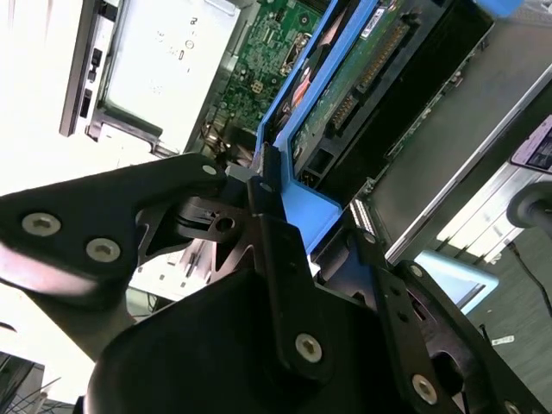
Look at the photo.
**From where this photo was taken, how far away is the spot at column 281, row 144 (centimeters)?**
It's 16.3 cm away.

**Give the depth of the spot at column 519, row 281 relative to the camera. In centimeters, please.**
Somewhere near 173.2 cm.

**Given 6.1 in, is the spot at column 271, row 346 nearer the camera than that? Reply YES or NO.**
YES.

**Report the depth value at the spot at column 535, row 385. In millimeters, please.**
Approximately 2204 mm.

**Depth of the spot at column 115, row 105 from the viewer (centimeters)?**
Close to 29.0 cm.

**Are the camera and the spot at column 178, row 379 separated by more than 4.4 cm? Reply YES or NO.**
YES.

